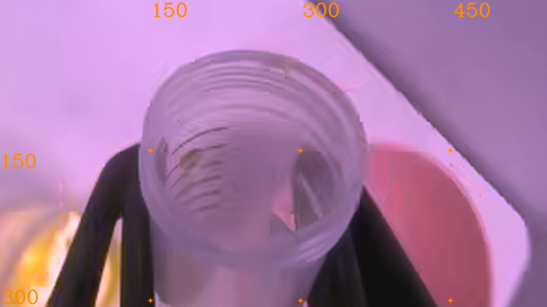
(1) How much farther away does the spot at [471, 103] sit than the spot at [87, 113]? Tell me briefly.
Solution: 9.4 cm behind.
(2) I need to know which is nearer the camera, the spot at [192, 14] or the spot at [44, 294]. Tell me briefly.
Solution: The spot at [44, 294], by the look of it.
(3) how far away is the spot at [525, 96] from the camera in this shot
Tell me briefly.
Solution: Close to 36.3 cm.
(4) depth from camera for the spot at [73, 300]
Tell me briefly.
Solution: About 8.5 cm from the camera.
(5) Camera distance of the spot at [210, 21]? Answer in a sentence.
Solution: The camera is 33.5 cm from the spot at [210, 21].
